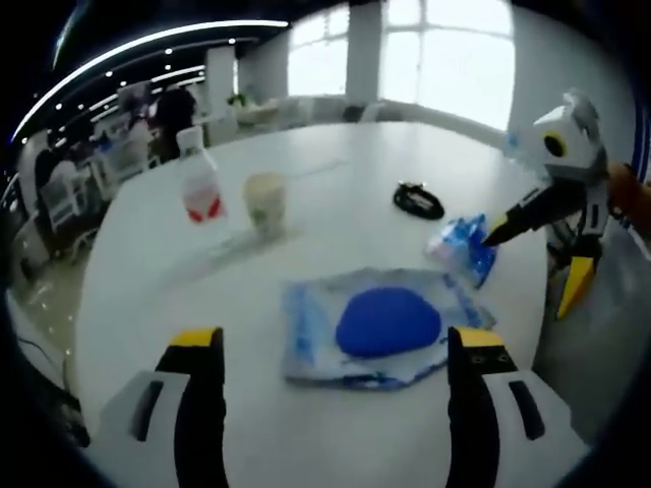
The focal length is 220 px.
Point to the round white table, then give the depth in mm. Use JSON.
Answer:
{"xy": [336, 153], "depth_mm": 667}

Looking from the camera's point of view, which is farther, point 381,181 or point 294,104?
point 294,104

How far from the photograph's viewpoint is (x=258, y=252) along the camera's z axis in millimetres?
285

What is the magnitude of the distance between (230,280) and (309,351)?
0.464 ft

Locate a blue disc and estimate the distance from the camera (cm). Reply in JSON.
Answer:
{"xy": [381, 324], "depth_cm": 19.5}

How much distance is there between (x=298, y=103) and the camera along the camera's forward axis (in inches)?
90.23

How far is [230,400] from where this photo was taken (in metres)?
0.132

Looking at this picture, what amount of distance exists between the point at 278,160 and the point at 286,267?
0.448 meters

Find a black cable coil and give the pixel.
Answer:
(417, 200)

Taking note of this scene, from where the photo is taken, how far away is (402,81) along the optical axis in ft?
6.925

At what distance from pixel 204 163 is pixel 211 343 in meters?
0.207

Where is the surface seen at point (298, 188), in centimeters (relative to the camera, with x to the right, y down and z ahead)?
(-7.5, -10.6, 44.6)

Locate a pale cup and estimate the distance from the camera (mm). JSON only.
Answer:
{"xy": [264, 200], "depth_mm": 268}

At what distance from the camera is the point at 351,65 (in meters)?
2.420

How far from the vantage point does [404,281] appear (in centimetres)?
24.1

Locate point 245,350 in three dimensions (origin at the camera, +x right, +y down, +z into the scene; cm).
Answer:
(-8.5, 10.7, 17.5)

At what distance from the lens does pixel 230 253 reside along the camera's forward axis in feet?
0.924

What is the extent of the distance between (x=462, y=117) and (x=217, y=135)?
304.6 cm

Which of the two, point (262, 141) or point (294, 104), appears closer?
point (262, 141)

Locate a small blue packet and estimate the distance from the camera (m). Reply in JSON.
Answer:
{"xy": [463, 250], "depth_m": 0.244}

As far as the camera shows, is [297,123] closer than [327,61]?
Yes

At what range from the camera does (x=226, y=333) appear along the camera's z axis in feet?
0.610

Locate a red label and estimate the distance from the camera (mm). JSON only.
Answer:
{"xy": [200, 189], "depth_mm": 212}
